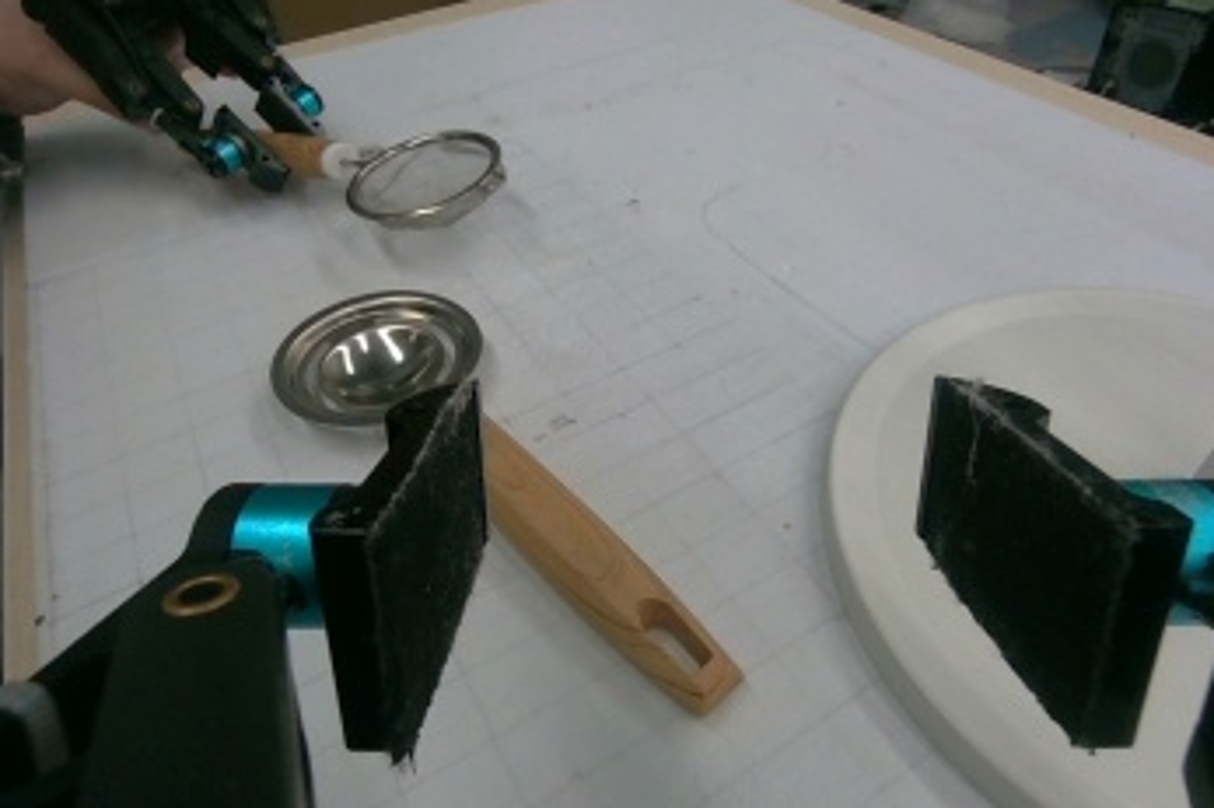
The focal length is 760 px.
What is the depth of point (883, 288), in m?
0.31
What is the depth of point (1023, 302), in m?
0.28
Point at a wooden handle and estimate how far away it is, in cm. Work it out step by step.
Position in the image: (568, 540)
Edge pixels: (565, 596), (621, 539)
Span in the image = sqrt((621 - 565)^2 + (596 - 539)^2) = 80 px
Real span ≈ 2.1 cm
Depth = focal length * real span / span in the image = 760 * 2.1 / 80 = 19.9 cm
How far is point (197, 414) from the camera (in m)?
0.27
